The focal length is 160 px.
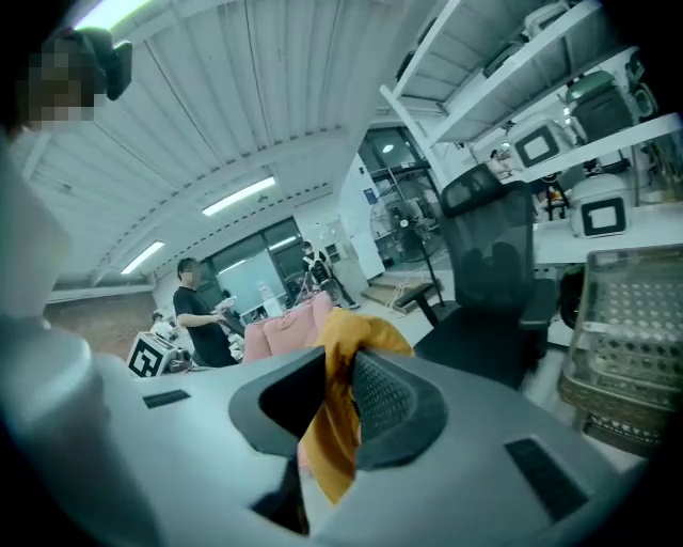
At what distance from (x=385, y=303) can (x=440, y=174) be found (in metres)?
1.962

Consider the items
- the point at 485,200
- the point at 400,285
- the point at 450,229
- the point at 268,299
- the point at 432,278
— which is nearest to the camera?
the point at 485,200

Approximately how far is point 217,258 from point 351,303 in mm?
3685

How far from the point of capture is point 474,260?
685mm

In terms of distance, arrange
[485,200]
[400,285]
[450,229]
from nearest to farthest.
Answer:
[485,200] < [450,229] < [400,285]

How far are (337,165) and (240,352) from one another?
145.76 inches

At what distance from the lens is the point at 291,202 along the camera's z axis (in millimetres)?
3769

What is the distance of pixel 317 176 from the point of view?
11.028ft

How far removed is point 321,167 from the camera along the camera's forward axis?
304.0cm

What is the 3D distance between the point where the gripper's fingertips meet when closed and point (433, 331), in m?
0.857

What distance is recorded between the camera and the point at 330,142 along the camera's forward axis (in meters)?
2.144

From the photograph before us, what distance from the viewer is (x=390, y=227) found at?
168.03 inches

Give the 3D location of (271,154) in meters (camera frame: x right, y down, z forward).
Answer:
(-1.000, -1.636, 1.891)

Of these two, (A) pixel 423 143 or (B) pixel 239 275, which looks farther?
(B) pixel 239 275

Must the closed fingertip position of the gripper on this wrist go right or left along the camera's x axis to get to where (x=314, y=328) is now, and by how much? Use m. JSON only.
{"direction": "left", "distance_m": 0.156}

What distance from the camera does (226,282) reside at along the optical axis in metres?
3.695

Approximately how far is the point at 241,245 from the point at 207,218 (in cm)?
125.2

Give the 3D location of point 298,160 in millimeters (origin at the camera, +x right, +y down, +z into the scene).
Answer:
(-783, -1945, 2505)

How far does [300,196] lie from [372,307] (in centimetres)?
318.2

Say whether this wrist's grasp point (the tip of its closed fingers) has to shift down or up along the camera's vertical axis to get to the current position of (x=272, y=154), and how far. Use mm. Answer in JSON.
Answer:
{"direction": "up", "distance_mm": 1689}

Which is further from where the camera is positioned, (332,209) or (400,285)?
(332,209)

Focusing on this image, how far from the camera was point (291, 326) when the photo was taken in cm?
91.9

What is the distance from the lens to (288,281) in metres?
4.029

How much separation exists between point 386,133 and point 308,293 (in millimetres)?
6123

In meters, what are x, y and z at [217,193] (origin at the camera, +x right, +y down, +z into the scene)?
(-2.133, -1.294, 2.192)

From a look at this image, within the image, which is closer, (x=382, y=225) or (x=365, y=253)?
(x=365, y=253)

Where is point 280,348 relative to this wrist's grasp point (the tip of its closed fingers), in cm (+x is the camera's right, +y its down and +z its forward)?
(-37.5, 43.5, 79.2)
